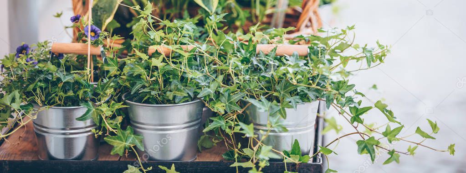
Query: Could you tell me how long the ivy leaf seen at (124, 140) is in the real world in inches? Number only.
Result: 2.2
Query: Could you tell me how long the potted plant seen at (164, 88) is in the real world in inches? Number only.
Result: 9.9
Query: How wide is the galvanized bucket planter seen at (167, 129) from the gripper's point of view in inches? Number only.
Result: 4.6
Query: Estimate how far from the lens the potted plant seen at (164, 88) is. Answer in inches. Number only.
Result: 32.9
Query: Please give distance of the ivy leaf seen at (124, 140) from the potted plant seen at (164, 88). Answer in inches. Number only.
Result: 4.1
